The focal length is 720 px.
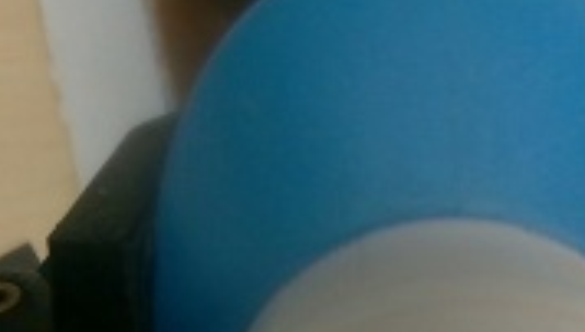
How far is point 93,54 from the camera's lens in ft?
1.418

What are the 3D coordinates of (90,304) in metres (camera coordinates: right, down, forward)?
(-0.021, 0.014, 0.077)

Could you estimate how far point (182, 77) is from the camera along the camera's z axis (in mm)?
262

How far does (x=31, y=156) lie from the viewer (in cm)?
46.3

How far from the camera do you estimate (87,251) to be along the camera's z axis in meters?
0.076

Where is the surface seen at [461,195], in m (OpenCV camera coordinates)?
(0.016, 0.003, 0.068)

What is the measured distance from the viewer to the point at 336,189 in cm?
7.0

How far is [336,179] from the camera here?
0.231 feet

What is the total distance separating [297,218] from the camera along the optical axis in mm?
70

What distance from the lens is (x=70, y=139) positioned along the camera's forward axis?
451 mm

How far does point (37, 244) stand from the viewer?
47.7cm

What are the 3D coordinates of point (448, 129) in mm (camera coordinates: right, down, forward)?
(16, -4, 70)
